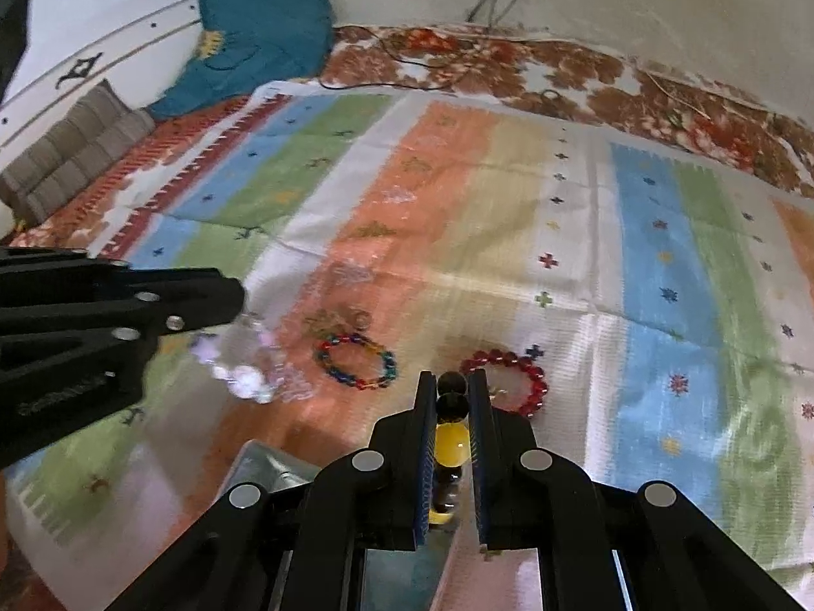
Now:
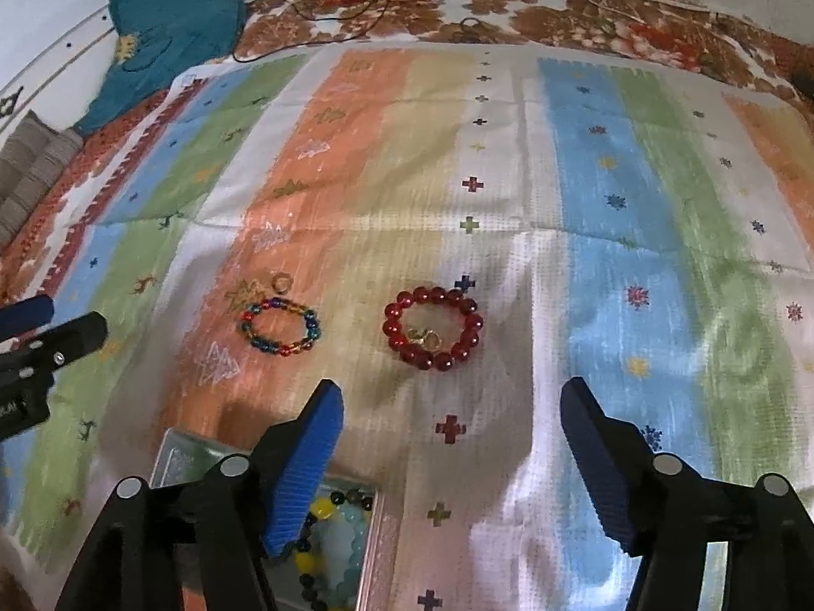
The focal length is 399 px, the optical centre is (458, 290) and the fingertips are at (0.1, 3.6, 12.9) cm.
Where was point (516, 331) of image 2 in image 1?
[575, 402]
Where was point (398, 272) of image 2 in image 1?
[475, 332]
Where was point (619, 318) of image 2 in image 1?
[661, 402]
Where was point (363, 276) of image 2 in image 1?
[442, 330]
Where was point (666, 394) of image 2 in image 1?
[691, 472]
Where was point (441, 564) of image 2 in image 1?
[487, 594]
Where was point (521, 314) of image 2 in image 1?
[580, 387]
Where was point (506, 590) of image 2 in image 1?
out of view
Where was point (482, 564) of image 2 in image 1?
[525, 597]
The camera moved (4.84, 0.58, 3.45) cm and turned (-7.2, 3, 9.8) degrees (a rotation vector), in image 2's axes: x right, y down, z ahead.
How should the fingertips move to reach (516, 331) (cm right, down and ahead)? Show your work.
Match in image 1: (575, 402)
Lens distortion: too large to triangulate
Estimated depth: about 28.9 cm
Right of the camera: about 4.3 cm
Down from the camera: about 3.1 cm
Offset = (right, down, depth) - fingertips = (4.3, 3.1, 28.9) - (0.1, 3.6, 12.9) = (4.2, -0.5, 16.0) cm
Between the fingers? no
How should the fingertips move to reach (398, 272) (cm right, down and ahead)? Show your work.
Match in image 1: (475, 332)
Lens distortion: small
Corrected for the turn = (475, 332) rotated by (7.2, -3, -9.8) degrees = (457, 280)
Parallax in x = 457 - 398 = 59 px
Pixels from centre = 457 - 458 = -1 px
Depth = (focal length * move right - pixels from centre * move ahead) / parallax = (399 * 4.84 - (-1) * 3.45) / 59 = (1931.16 - (-3.45)) / 59 = 1934.61 / 59 = 32.8 cm
Right of the camera = (x - centre x) * depth / focal length = (398 - 458) * 32.8 / 399 = -4.9 cm
Down from the camera = (y - centre y) * depth / focal length = (272 - 290) * 32.8 / 399 = -1.5 cm
Offset = (right, down, depth) - fingertips = (-4.9, -1.5, 32.8) - (0.1, 3.6, 12.9) = (-5.0, -5.1, 19.9) cm
Between the fingers? no
